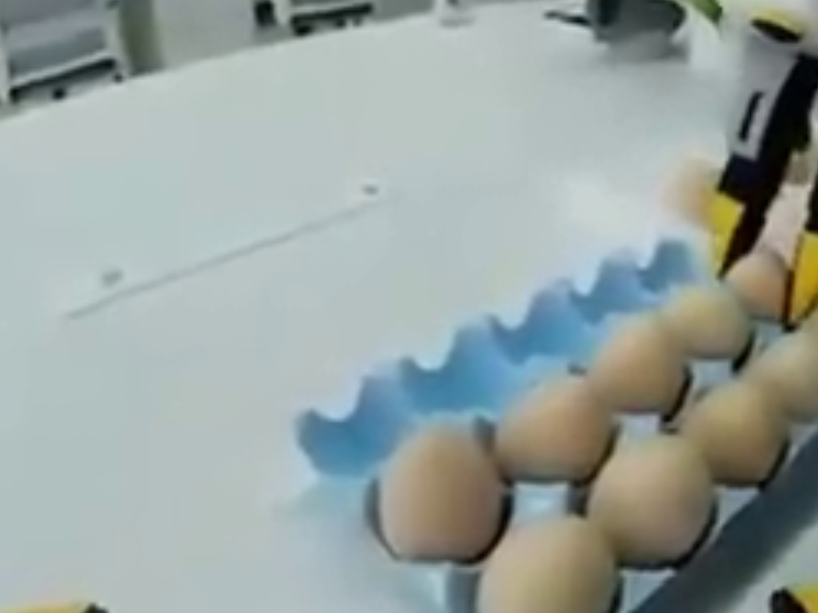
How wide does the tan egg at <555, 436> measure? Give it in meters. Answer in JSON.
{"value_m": 0.043}
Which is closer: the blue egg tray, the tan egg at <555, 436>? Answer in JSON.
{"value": "tan egg"}
